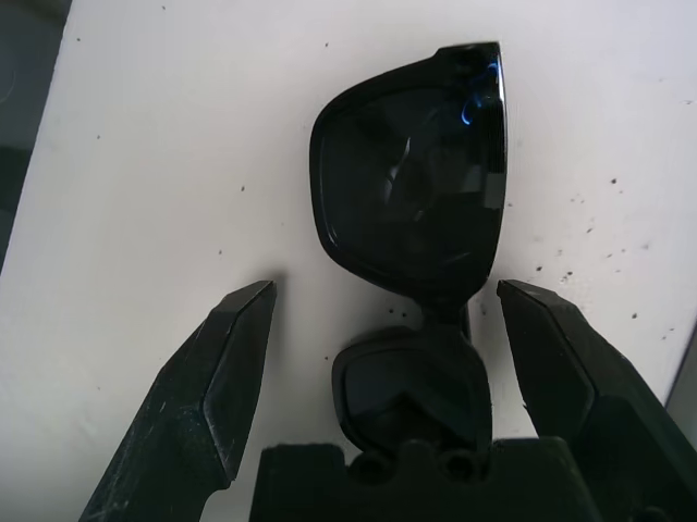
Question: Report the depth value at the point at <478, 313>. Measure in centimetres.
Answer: 14.0

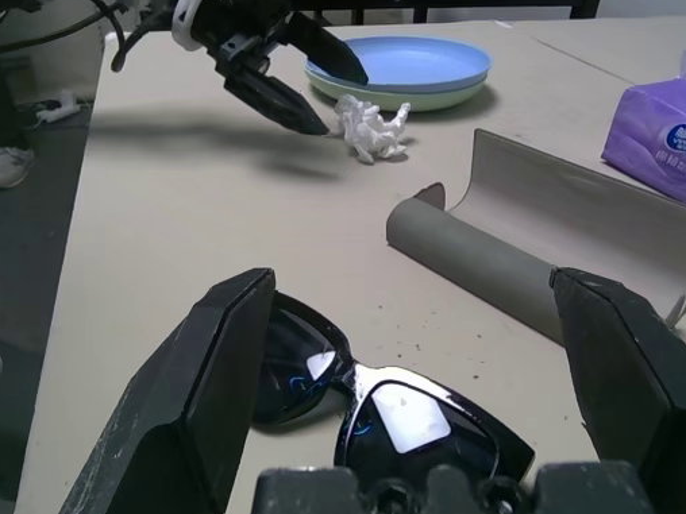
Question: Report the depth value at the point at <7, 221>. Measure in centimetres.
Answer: 165.6

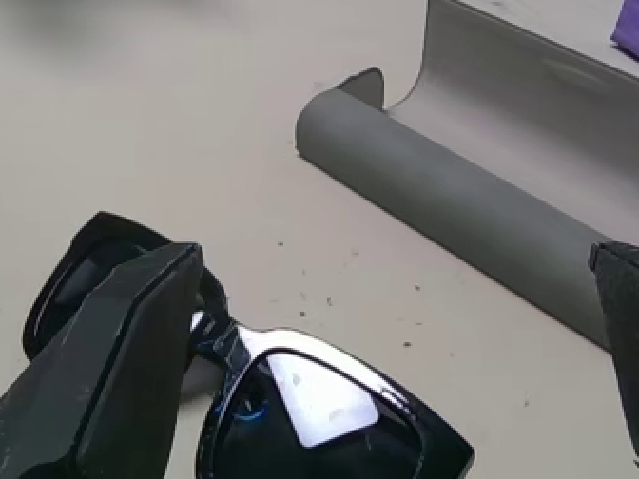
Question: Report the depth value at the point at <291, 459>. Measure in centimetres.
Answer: 18.6

